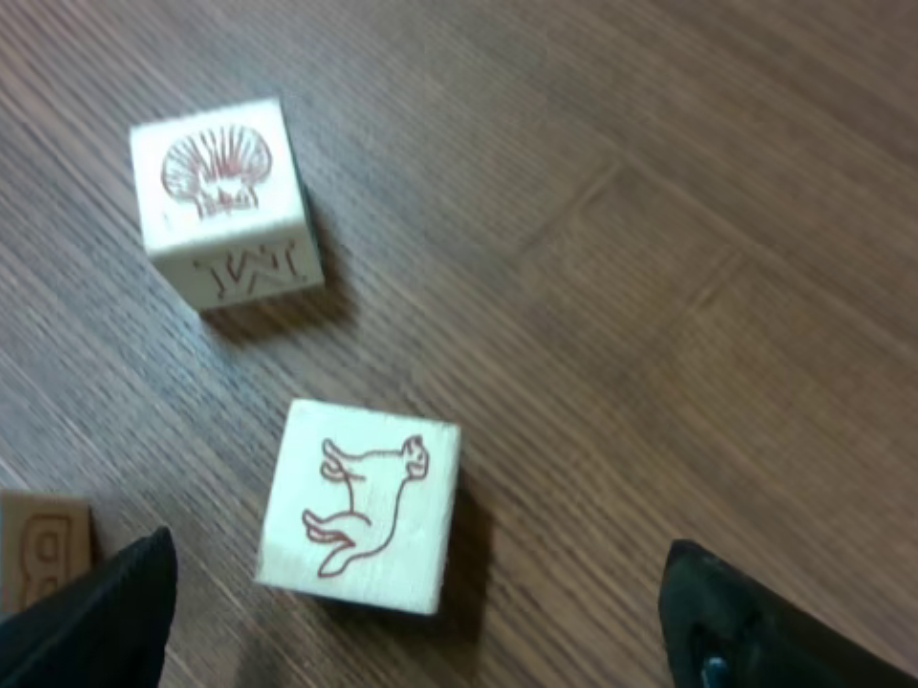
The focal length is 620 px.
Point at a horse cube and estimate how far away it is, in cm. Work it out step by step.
Position in the image: (368, 465)
Endpoints: (345, 599), (375, 412)
Apparent span = √((375 − 345)² + (599 − 412)²) = 189 px
Real span ≈ 3.0 cm
Depth = focal length × real span ÷ apparent span = 620 × 3.0 ÷ 189 = 9.8 cm
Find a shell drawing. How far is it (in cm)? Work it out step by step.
Position in the image: (218, 161)
Endpoints: (162, 183), (271, 160)
Apparent span = √((271 − 162)² + (183 − 160)²) = 111 px
Real span ≈ 2.1 cm
Depth = focal length × real span ÷ apparent span = 620 × 2.1 ÷ 111 = 11.7 cm
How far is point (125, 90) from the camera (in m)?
0.160
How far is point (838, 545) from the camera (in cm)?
12.8
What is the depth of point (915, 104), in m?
0.163
